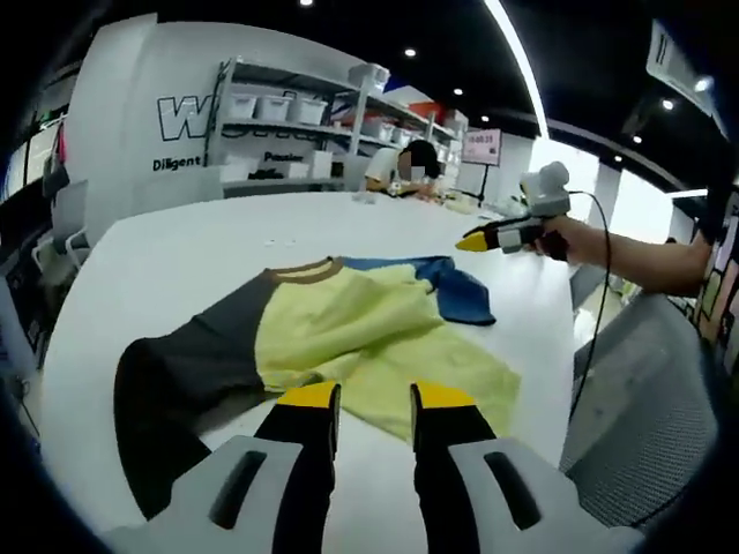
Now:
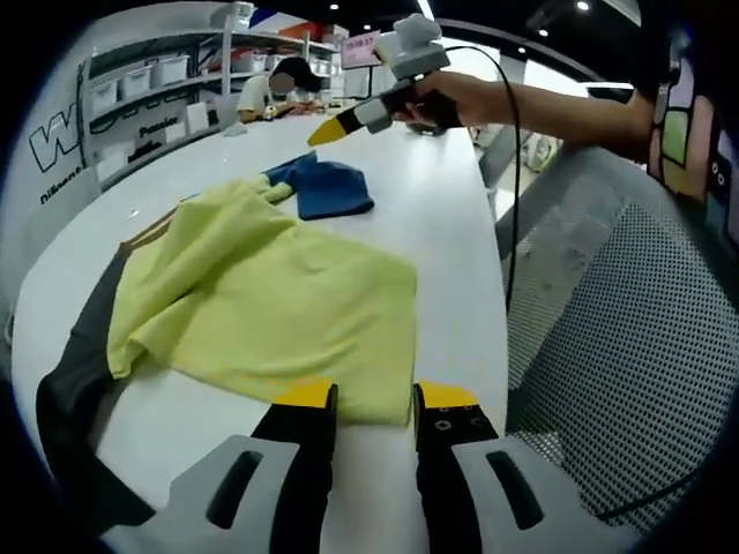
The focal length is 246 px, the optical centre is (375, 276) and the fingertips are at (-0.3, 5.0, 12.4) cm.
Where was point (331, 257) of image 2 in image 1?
[467, 359]
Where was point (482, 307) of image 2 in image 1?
[554, 413]
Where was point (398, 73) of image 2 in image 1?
[534, 211]
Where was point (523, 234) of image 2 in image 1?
[594, 364]
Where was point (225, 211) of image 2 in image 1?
[395, 297]
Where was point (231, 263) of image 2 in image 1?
[395, 341]
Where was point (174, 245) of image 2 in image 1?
[349, 307]
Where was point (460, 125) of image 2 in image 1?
[565, 260]
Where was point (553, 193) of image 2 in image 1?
[624, 331]
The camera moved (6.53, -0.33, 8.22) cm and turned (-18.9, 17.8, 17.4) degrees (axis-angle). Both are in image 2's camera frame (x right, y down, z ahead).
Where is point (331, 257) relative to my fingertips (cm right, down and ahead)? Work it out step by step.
Match in image 1: (467, 359)
Lens distortion: too large to triangulate
Estimated depth ≈ 20.0 cm
Right of the camera = (x - centre x) × depth / focal length = (331 - 375) × 20.0 / 246 = -3.6 cm
Down from the camera = (y - centre y) × depth / focal length = (257 - 276) × 20.0 / 246 = -1.5 cm
From the fingertips = (right, down, depth) - fingertips = (-3.6, -1.5, 20.0) - (-0.3, 5.0, 12.4) = (-3.3, -6.5, 7.6) cm
Is that point where the fingertips would close? no
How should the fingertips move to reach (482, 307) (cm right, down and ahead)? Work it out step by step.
Match in image 1: (554, 413)
Lens distortion: too large to triangulate
Estimated depth ≈ 17.7 cm
Right of the camera ≈ 8.3 cm
Down from the camera ≈ 2.4 cm
From the fingertips = (right, down, depth) - fingertips = (8.3, 2.4, 17.7) - (-0.3, 5.0, 12.4) = (8.6, -2.6, 5.3) cm
Is that point where the fingertips would close? no
